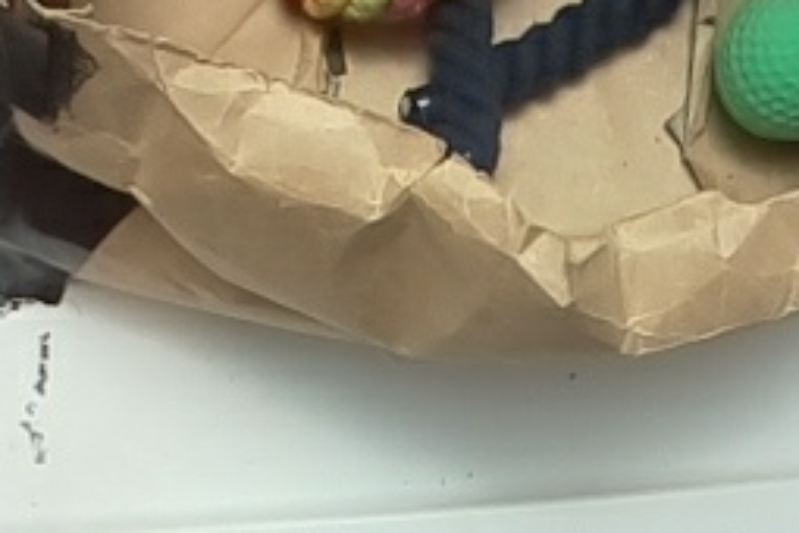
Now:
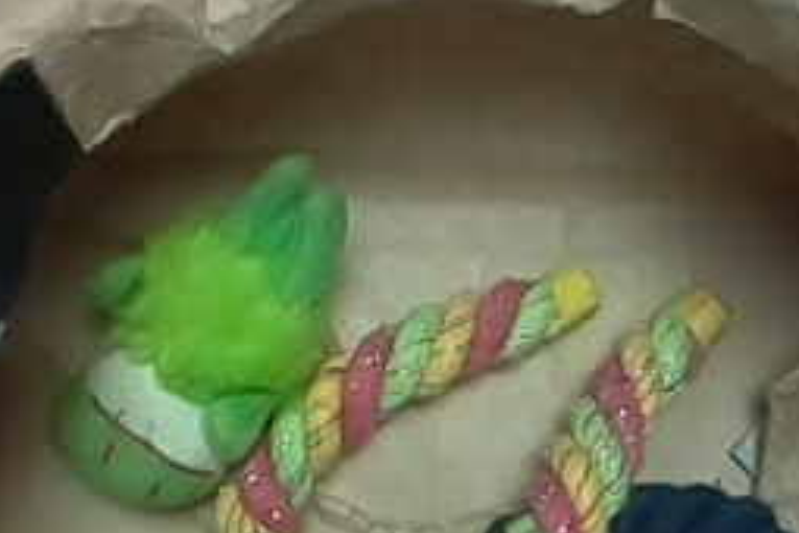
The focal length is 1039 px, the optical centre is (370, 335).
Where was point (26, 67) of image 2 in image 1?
out of view
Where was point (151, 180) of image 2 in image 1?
out of view
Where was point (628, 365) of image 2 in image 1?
out of view
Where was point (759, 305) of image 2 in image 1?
out of view
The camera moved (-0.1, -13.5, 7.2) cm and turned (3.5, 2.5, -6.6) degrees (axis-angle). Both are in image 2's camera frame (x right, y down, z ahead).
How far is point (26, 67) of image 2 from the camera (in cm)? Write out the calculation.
Same point in image 1: out of view, so can't triangulate
Estimated depth ≈ 14.0 cm
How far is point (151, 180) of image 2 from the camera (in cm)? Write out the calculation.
Same point in image 1: out of view, so can't triangulate
Estimated depth ≈ 22.6 cm
